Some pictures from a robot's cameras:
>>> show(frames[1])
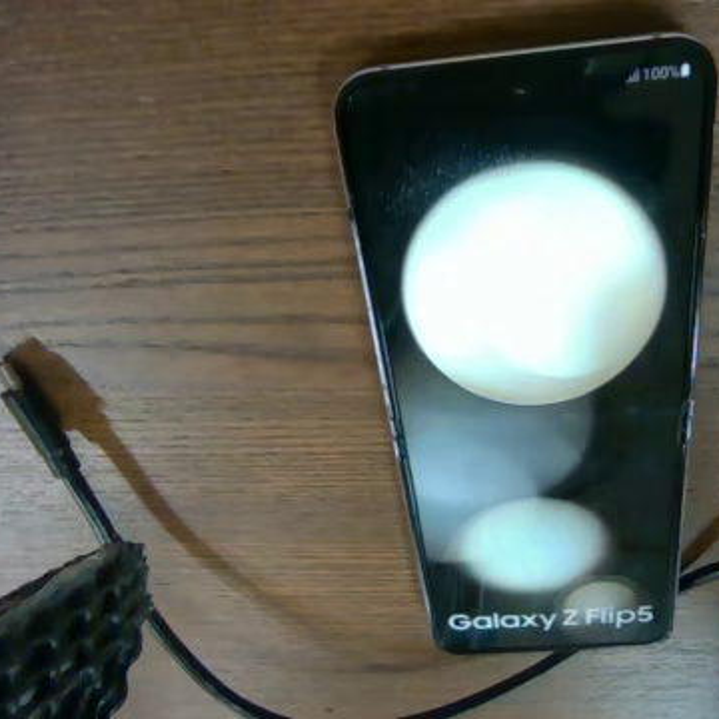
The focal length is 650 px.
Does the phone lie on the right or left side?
right

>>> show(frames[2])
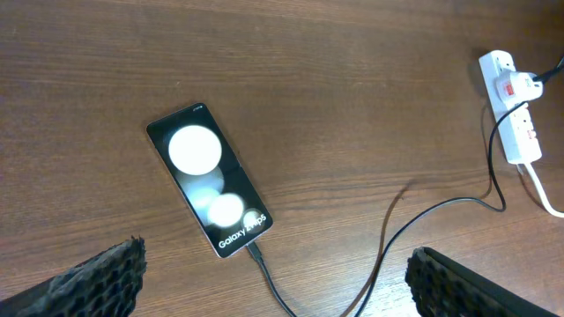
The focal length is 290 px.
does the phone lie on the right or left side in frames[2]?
left

